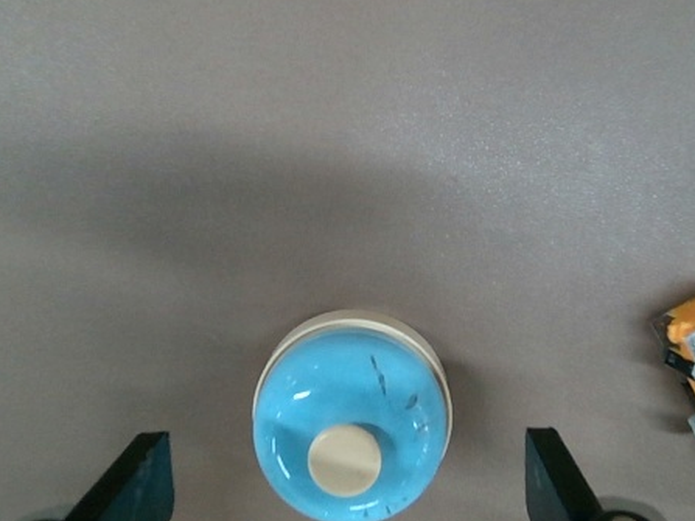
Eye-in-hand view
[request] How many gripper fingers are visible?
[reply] Two gripper fingers are visible.
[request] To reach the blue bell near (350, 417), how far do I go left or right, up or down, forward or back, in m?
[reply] You'd move 0.001 m to the right, 0.006 m up and 0.002 m forward.
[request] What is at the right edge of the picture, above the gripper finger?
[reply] Part of an orange and black item
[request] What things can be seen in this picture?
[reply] A round blue object with a cream rim and centre, part of an orange and black item, and two dark gripper fingers on a grey surface.
